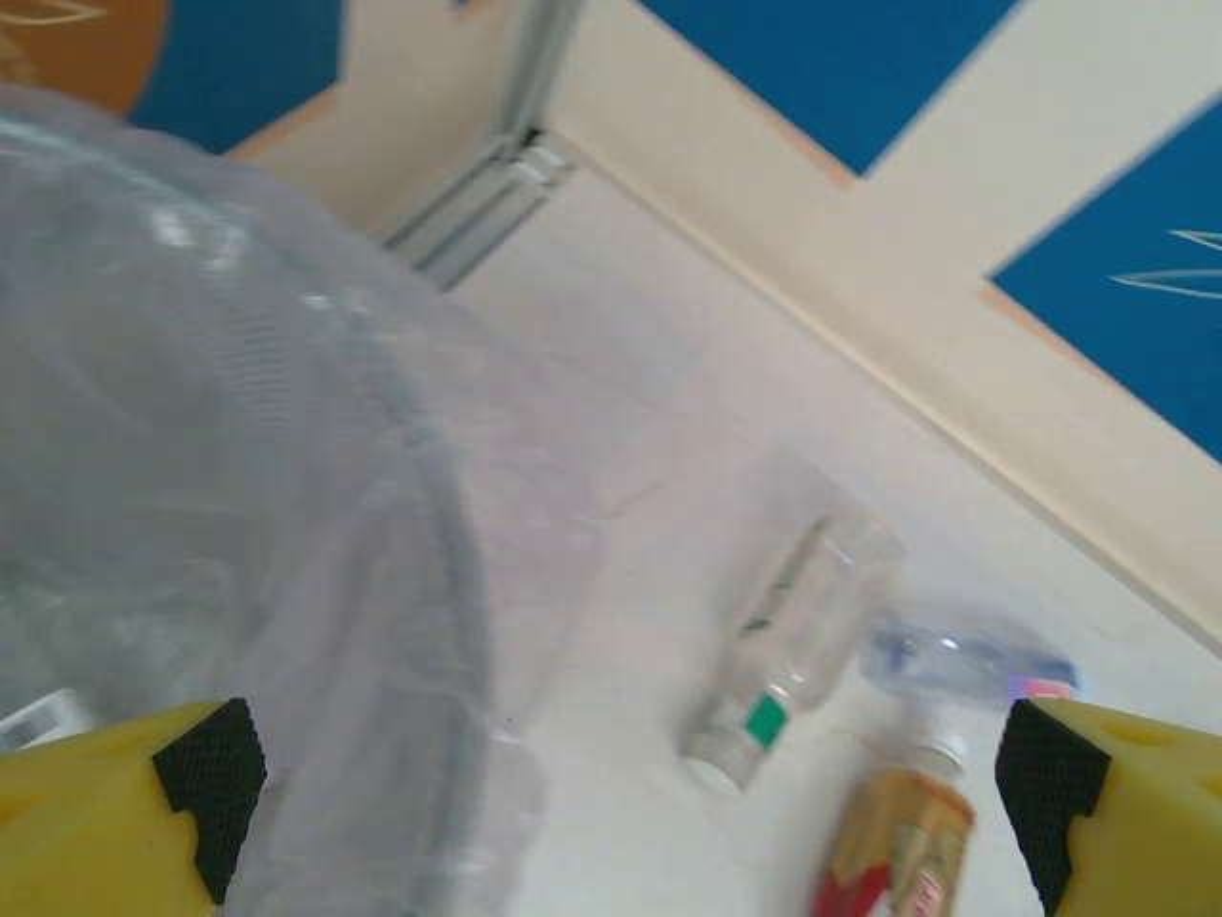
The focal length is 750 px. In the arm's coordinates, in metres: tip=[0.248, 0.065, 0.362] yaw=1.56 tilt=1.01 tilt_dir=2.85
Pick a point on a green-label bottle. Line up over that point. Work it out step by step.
Green-label bottle: at (793, 640)
Where the gripper would land: (477, 790)
Error right in the picture ≈ 0.239 m
Error up in the picture ≈ 0.108 m
Picture right, in the arm's axes = (cos(yaw), sin(yaw)) = (cos(1.56), sin(1.56)) = (0.011, 1.000)
Picture up, in the arm's axes = (-sin(yaw), cos(yaw)) = (-1.000, 0.011)
Move = error right × picture right + error up × picture up = 0.239 × (0.011, 1.000) + 0.108 × (-1.000, 0.011) = (-0.105, 0.240) m
Goal = tip + move = (0.248, 0.065) + (-0.105, 0.240) = (0.143, 0.305) m
Length of the move = √((-0.105)² + 0.240²) = 0.262 m
Lined up already (within 0.02 m)? 0.262 ≥ 0.02, so no
